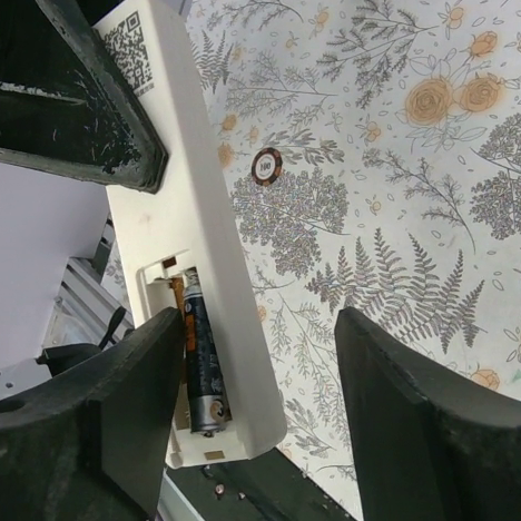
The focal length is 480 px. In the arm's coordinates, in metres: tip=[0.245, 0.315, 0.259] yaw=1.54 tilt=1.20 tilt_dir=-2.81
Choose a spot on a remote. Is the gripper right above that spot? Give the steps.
Remote: pixel (180, 226)
Going straight down, the gripper lands at: (259, 318)
Error right in the picture ≈ -0.008 m
Error up in the picture ≈ 0.026 m
Picture right, in the arm's axes = (cos(yaw), sin(yaw)) = (cos(1.54), sin(1.54)) = (0.031, 1.000)
Picture up, in the arm's axes = (-sin(yaw), cos(yaw)) = (-1.000, 0.031)
Move = error right × picture right + error up × picture up = -0.008 × (0.031, 1.000) + 0.026 × (-1.000, 0.031) = (-0.026, -0.007) m
Target = tip + move = (0.245, 0.315) + (-0.026, -0.007) = (0.219, 0.308) m
Distance to move = √((-0.026)² + (-0.007)²) = 0.027 m
Lined up (within 0.02 m)? 0.027 ≥ 0.02, so no
